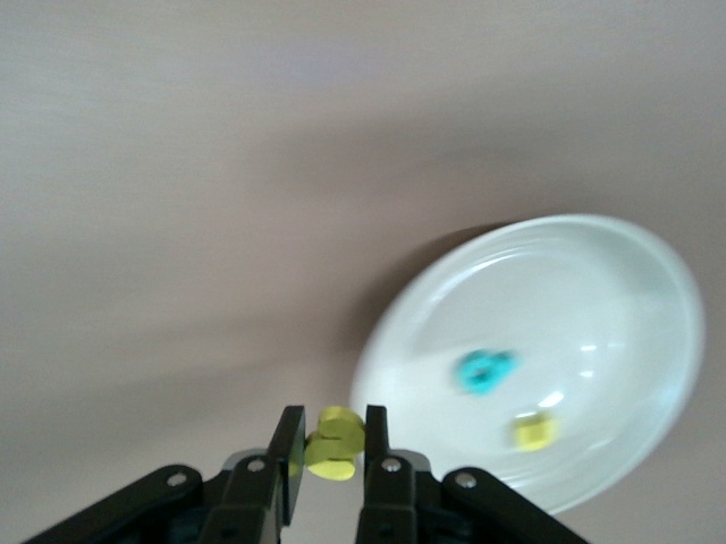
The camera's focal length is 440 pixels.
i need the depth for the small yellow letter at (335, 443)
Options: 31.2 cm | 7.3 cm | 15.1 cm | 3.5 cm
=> 15.1 cm
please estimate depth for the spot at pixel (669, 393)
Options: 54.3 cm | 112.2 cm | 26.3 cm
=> 26.3 cm
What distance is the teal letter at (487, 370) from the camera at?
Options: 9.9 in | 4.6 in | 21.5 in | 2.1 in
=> 9.9 in
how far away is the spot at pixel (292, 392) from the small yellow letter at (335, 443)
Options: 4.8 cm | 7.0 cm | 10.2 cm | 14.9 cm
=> 10.2 cm
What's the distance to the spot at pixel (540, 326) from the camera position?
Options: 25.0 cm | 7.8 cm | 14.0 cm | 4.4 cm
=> 25.0 cm
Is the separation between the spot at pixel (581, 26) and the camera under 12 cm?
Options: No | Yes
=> No
